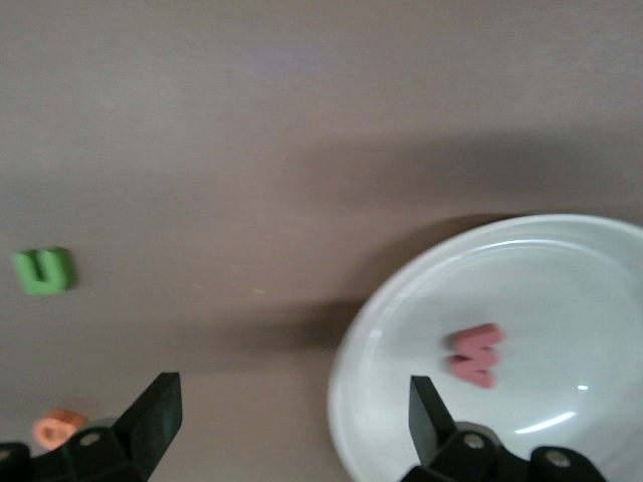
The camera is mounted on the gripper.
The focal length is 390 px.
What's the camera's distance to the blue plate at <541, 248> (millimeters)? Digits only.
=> Not visible
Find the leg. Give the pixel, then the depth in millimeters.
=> Leg not found
